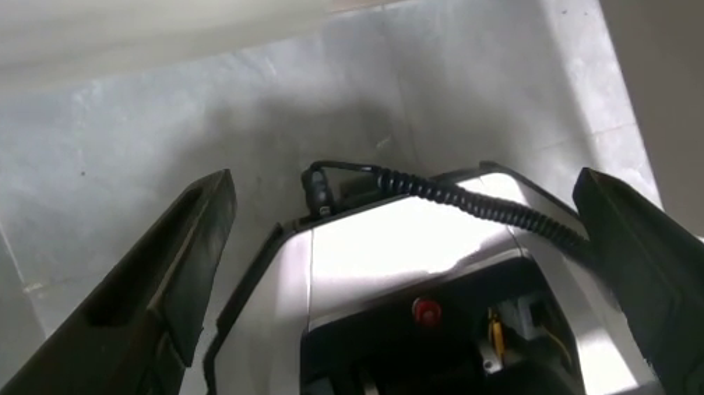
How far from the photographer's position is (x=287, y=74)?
598 millimetres

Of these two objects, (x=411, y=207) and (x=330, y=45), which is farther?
(x=330, y=45)

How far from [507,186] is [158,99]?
435 millimetres

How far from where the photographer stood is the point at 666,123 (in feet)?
1.782

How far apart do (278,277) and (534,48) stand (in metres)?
0.497

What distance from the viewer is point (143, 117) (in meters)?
0.580

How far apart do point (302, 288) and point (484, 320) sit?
204mm

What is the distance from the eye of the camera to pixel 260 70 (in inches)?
23.30

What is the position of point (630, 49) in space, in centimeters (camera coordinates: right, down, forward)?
(35.2, -18.7, 55.3)

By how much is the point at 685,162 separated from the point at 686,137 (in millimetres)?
37

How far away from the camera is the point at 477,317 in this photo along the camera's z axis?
18.89 inches

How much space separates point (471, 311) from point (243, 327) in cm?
23.5

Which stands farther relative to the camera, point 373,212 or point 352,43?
point 352,43

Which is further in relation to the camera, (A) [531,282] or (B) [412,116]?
(B) [412,116]

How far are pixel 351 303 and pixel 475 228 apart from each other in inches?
5.90

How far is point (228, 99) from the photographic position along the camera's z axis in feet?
1.943

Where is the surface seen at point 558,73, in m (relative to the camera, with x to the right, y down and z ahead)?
(0.308, -0.186, 0.662)

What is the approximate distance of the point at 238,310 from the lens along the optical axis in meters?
0.429

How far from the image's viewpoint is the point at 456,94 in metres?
0.645

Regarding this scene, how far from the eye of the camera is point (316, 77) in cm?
60.6

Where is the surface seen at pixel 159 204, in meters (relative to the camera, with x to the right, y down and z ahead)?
(-0.253, 0.010, 0.609)
